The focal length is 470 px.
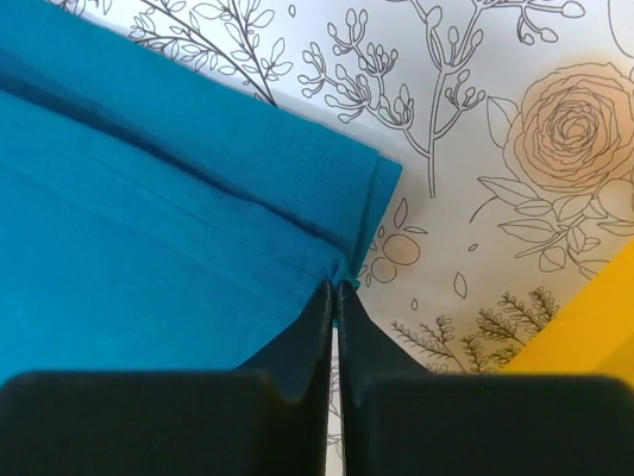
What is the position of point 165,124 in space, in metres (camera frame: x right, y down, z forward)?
(-0.050, -0.038, 0.156)

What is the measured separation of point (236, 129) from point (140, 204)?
4.6 cm

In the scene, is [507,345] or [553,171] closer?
[553,171]

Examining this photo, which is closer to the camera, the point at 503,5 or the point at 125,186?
the point at 503,5

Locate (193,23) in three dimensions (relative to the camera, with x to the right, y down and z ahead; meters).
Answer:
(-0.038, -0.066, 0.144)

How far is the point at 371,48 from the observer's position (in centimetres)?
13.7

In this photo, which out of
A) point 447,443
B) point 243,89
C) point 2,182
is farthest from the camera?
point 2,182

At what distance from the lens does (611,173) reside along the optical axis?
0.448 feet

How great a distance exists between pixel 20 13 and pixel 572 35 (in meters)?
0.169

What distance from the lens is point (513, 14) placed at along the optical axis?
12.6 centimetres

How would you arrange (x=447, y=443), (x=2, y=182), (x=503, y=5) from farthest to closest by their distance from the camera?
1. (x=2, y=182)
2. (x=503, y=5)
3. (x=447, y=443)

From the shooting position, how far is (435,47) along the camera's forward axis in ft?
0.437

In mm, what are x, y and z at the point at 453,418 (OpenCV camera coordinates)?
(9, 12, 32)

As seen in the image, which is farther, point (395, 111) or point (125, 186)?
point (125, 186)

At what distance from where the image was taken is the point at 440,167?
0.480 ft

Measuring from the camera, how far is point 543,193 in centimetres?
14.3

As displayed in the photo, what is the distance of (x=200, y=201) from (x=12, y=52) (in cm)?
7.8

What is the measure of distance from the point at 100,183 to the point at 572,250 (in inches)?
6.41

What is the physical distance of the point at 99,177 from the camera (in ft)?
0.549

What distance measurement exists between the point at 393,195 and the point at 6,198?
5.70 inches

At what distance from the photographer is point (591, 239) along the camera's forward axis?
5.72 inches

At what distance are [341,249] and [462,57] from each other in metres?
0.071

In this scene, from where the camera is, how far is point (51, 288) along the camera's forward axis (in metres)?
0.193
